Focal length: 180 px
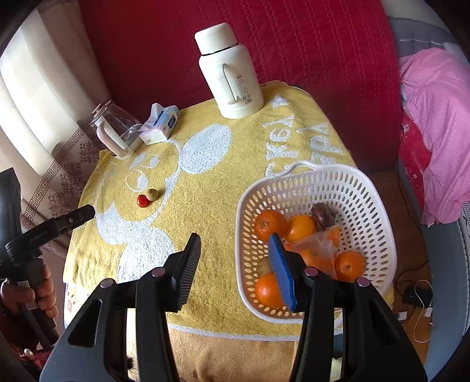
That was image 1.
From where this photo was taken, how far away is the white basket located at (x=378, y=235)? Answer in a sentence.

I'd say 149 millimeters.

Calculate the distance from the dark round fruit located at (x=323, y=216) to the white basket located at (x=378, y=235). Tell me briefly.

approx 76 millimeters

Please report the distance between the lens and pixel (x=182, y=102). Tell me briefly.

Approximately 916 millimeters.

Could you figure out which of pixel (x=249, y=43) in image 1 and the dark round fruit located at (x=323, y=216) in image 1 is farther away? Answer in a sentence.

It would be pixel (x=249, y=43) in image 1.

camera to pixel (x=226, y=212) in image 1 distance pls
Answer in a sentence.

It's 298 millimeters away.

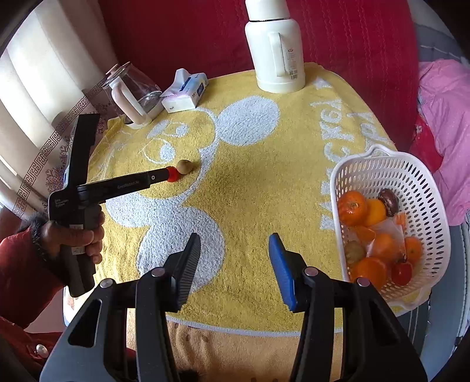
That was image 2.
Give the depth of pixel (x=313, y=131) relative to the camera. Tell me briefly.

Looks like 290 millimeters.

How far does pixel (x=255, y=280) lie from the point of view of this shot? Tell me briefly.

Roughly 205 millimeters from the viewpoint.

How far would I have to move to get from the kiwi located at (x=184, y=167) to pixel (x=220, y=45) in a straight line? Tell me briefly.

Just about 766 millimeters.

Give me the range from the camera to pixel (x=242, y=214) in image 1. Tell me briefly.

Somewhere near 205 millimeters.

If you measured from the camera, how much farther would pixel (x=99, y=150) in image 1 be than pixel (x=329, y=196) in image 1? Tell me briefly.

Close to 568 millimeters.

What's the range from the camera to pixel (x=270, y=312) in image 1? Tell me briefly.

141 millimeters, roughly.

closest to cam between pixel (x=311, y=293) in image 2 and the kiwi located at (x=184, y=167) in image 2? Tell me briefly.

Pixel (x=311, y=293) in image 2.

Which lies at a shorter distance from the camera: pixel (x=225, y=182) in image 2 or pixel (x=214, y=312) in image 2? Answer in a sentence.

That's pixel (x=214, y=312) in image 2.

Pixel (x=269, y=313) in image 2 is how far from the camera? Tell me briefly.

176 millimeters from the camera.

